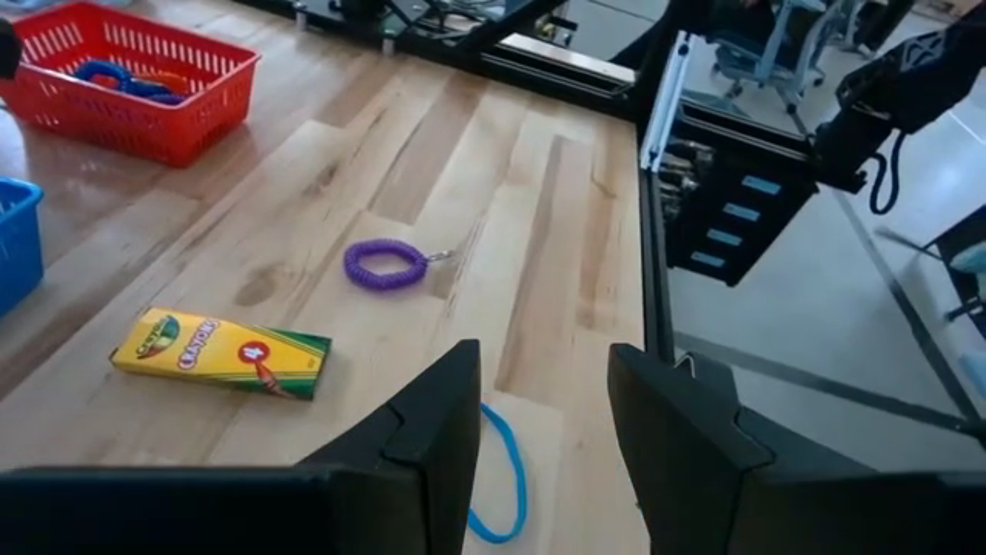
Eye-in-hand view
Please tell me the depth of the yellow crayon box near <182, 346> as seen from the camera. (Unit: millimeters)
Approximately 254 millimeters
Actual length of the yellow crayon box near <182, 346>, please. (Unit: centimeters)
Approximately 9.7 centimeters
